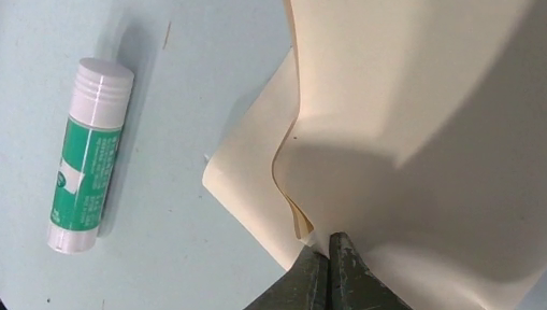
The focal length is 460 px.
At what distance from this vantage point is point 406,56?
12.7cm

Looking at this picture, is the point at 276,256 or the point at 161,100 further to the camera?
the point at 161,100

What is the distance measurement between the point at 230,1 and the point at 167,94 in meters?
0.044

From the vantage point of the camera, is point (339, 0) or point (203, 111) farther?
point (203, 111)

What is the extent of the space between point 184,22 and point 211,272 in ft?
0.309

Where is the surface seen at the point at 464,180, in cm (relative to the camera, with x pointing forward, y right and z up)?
(12.2, 5.3, -0.7)

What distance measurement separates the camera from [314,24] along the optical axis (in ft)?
0.459

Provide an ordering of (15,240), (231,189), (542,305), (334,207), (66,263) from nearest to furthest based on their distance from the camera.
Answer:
(542,305), (334,207), (231,189), (66,263), (15,240)

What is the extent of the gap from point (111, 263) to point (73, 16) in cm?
10.7

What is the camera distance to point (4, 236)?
0.865 feet

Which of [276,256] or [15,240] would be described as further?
[15,240]

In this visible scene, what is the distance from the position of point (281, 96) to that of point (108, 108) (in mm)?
72

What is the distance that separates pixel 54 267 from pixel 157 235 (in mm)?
80

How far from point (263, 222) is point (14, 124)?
15.2 centimetres

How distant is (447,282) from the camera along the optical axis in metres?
0.129

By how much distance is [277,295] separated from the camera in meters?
0.092

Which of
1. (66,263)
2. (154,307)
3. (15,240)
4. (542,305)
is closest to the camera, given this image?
(542,305)

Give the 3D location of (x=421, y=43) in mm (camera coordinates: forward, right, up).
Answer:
(124, 41, 30)

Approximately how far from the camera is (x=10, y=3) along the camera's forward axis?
23.1 centimetres

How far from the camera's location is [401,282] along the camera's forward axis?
0.443 ft

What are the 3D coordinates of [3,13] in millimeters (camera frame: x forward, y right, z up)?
(235, -124, 65)

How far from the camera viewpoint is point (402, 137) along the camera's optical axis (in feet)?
0.431

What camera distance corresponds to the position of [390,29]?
5.05 inches
